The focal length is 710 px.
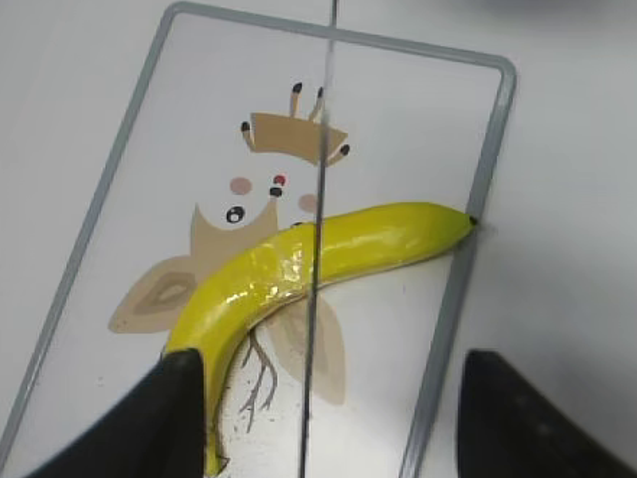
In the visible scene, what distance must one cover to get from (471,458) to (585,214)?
0.28m

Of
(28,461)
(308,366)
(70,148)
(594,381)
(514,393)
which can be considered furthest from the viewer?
(70,148)

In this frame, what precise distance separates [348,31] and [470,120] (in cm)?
9.2

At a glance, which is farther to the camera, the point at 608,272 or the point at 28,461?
the point at 28,461

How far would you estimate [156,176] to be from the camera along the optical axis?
422 millimetres

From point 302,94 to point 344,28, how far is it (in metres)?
0.05

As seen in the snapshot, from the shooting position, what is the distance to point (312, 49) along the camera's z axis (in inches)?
16.27

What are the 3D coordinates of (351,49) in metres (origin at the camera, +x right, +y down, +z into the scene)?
(0.019, -0.110, 0.408)

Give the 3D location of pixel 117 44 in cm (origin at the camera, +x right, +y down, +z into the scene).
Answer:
(-12.8, -12.4, 45.0)

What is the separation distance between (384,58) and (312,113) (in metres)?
0.05

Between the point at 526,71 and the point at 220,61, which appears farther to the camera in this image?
the point at 220,61

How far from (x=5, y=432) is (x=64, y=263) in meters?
0.10

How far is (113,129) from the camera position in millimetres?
438

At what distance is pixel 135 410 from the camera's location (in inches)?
3.75

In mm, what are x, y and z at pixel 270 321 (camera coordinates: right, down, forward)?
(-26, 45, 387)

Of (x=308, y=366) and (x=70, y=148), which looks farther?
(x=70, y=148)

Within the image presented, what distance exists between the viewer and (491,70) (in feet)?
1.26

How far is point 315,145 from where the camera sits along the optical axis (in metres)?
0.40

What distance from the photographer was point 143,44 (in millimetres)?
444

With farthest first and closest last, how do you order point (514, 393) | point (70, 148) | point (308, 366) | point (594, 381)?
point (70, 148) → point (308, 366) → point (594, 381) → point (514, 393)

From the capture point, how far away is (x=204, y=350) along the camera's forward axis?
358 millimetres

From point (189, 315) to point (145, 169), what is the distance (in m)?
0.11

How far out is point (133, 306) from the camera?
41.0 cm
